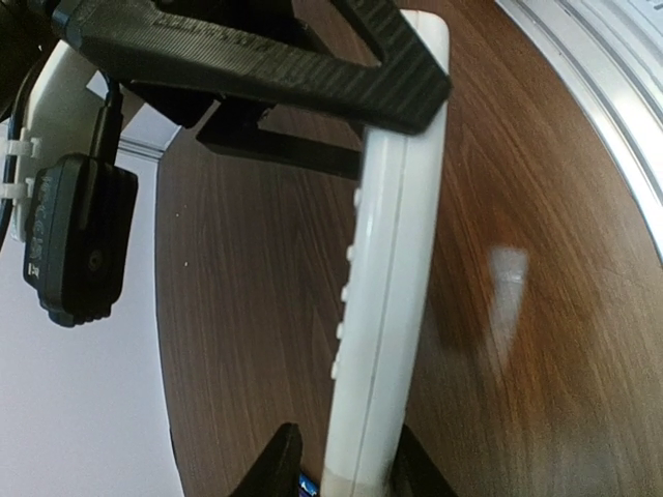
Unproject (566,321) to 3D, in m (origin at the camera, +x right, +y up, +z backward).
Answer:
(0.137, -0.038, -0.180)

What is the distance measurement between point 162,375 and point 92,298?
567mm

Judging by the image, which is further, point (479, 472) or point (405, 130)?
point (479, 472)

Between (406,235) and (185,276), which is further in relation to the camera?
(185,276)

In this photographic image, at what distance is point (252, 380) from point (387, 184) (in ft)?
1.17

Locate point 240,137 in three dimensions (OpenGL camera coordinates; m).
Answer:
(-0.037, 0.046, -0.122)

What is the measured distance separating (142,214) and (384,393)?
2.536ft

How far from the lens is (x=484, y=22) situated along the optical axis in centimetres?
23.3

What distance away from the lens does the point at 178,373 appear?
51.3 centimetres

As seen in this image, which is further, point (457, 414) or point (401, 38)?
point (457, 414)

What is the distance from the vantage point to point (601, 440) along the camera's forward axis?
150mm

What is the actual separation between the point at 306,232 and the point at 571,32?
0.30 metres

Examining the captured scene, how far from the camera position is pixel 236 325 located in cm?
40.3

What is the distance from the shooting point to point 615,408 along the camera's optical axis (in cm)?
14.9

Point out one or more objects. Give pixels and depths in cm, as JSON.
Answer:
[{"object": "remote", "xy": [390, 269], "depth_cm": 6.8}, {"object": "aluminium rail", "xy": [612, 93], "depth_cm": 16.5}]

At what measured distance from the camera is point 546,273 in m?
0.19

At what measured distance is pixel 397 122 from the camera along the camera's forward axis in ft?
0.21

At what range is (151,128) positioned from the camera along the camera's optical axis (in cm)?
70.3
